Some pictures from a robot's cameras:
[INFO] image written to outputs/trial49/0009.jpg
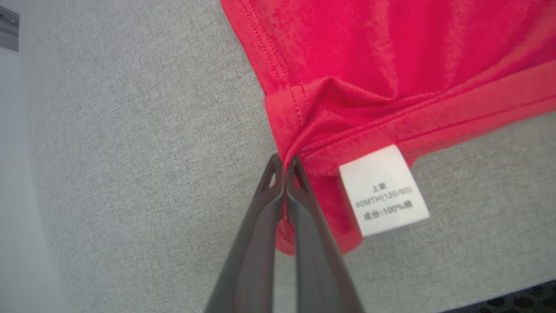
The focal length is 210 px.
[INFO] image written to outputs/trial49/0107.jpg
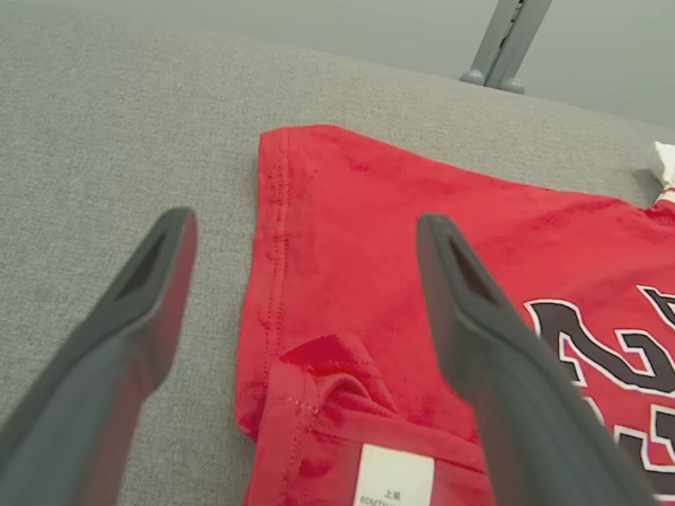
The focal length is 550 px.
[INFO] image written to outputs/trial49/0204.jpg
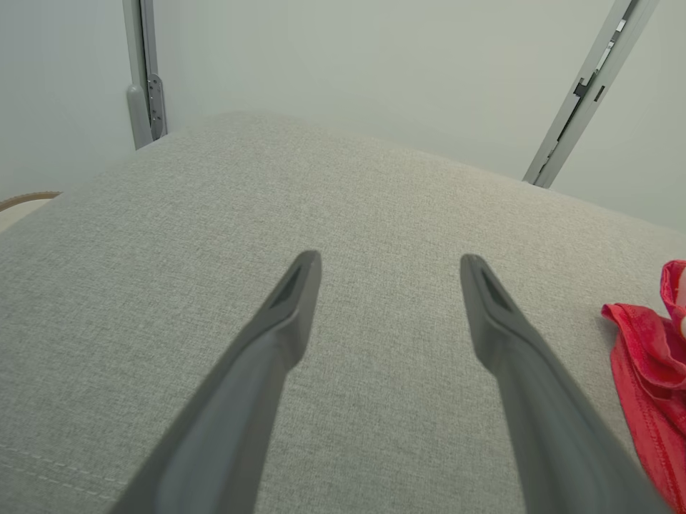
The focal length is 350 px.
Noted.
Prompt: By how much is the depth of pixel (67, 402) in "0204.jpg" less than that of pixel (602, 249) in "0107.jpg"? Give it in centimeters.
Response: 14.9

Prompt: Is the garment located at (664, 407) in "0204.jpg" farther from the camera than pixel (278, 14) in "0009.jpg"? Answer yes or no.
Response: Yes.

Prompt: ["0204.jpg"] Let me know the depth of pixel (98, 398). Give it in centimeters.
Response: 19.3

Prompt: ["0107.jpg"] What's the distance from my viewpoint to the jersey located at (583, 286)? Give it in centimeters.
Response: 30.7

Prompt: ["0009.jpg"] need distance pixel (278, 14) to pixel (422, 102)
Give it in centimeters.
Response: 9.9

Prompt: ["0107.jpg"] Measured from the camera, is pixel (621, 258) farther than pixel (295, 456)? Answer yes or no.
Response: Yes.

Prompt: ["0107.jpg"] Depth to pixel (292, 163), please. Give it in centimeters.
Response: 30.3

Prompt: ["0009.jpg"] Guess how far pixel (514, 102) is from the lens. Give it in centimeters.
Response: 10.1

